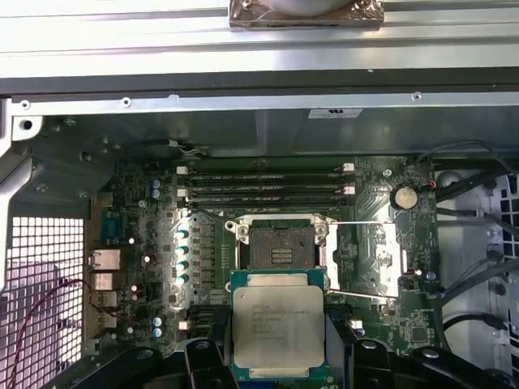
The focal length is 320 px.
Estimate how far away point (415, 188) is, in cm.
29.6
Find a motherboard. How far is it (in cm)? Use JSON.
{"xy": [339, 228], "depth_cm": 29.5}
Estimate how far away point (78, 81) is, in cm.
15.4
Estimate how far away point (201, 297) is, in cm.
29.2
